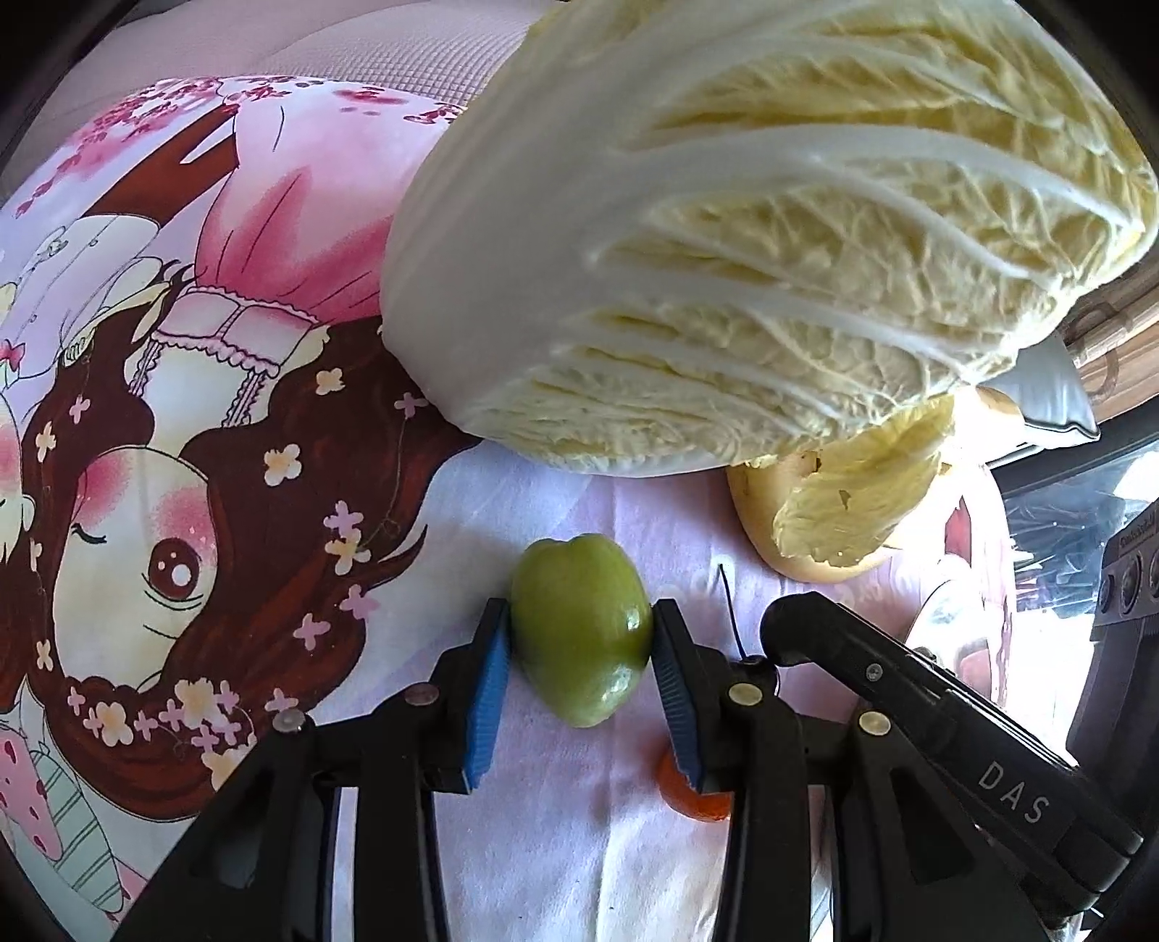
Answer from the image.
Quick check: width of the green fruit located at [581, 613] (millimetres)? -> 36
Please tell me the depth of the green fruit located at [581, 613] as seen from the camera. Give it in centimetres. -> 10.3
